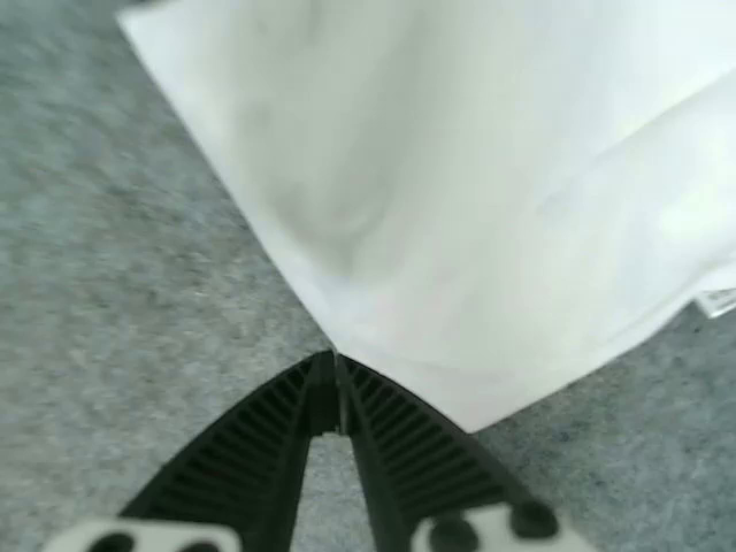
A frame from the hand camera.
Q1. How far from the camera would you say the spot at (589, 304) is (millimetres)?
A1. Maybe 178 millimetres.

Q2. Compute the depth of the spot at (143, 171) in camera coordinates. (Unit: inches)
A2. Around 6.4 inches.

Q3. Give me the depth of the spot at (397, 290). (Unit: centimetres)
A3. 17.6 centimetres, roughly.

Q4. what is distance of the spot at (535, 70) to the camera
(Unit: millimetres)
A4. About 152 millimetres.

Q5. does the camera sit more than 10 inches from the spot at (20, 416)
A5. nope

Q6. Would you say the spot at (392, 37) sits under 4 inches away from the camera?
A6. nope

